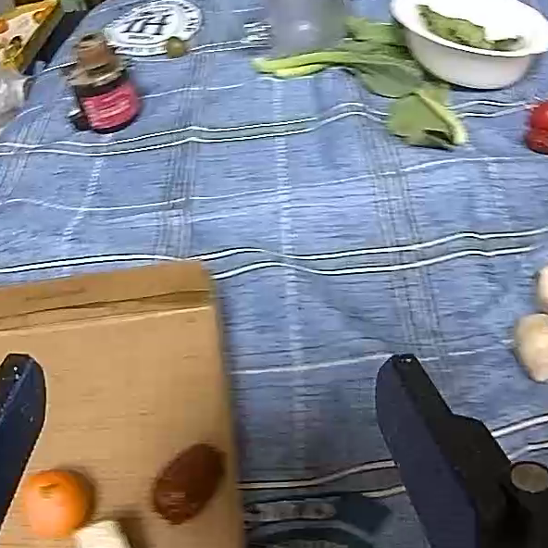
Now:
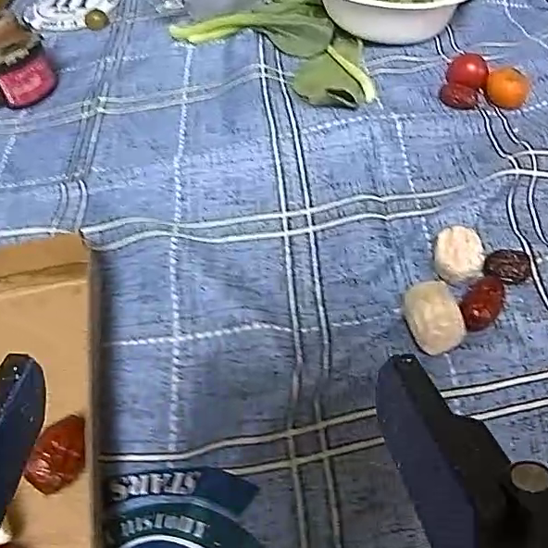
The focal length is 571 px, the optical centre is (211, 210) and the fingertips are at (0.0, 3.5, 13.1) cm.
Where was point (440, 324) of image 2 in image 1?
out of view
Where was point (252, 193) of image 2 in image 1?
[359, 227]
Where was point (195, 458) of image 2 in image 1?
[329, 484]
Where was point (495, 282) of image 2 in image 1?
out of view
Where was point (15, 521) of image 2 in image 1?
out of view
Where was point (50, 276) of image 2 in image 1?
[161, 303]
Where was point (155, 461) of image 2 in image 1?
[286, 488]
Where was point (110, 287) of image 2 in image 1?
[225, 316]
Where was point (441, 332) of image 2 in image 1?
out of view
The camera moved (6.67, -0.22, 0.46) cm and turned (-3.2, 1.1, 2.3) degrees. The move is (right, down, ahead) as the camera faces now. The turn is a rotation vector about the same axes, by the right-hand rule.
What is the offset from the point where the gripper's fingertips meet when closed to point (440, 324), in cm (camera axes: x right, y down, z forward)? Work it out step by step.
In image 1: out of view, so can't triangulate
Depth: about 26.3 cm
Right of the camera: about 11.4 cm
Down from the camera: about 5.7 cm
Offset = (right, down, depth) - fingertips = (11.4, 5.7, 26.3) - (0.0, 3.5, 13.1) = (11.4, 2.2, 13.2) cm
Between the fingers? no
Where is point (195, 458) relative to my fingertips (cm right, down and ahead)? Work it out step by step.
In image 1: (329, 484)
Lens distortion: too large to triangulate
Depth: about 26.3 cm
Right of the camera: about -0.8 cm
Down from the camera: about 12.2 cm
Offset = (right, down, depth) - fingertips = (-0.8, 12.2, 26.3) - (0.0, 3.5, 13.1) = (-0.8, 8.7, 13.2) cm
Between the fingers? no
